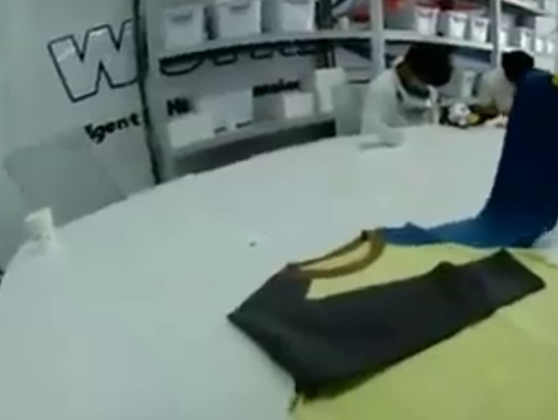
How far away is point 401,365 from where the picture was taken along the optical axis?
11.49 inches

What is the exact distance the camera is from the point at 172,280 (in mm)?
521

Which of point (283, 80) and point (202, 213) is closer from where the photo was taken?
point (202, 213)

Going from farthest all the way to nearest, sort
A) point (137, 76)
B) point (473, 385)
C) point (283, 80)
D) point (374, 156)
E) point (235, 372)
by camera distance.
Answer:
point (283, 80), point (137, 76), point (374, 156), point (235, 372), point (473, 385)

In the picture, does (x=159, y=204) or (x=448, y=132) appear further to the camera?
(x=448, y=132)

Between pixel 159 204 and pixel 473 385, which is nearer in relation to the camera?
pixel 473 385

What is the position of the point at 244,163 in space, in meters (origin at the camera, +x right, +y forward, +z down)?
(-0.104, 1.152, -0.136)

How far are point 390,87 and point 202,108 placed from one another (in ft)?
3.826

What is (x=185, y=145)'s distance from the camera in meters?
2.155

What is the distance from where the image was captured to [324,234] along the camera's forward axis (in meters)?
0.575

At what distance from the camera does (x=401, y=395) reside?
0.858 feet

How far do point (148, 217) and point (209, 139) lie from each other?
1434mm

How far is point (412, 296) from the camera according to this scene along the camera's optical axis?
14.86 inches

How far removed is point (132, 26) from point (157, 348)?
8.502 ft

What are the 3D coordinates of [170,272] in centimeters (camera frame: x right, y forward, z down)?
(-15.7, 54.4, 8.2)

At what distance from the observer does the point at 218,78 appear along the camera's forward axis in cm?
274.3

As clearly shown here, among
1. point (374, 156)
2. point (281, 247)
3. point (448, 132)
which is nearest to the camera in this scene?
point (281, 247)

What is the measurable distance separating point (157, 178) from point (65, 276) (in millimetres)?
2129

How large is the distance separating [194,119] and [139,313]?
1862mm

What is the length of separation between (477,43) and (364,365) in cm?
362.0

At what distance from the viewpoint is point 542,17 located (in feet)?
12.616

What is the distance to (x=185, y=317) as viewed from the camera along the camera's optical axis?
1.409ft

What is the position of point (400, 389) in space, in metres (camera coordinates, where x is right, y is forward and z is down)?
(0.089, 0.268, 0.137)
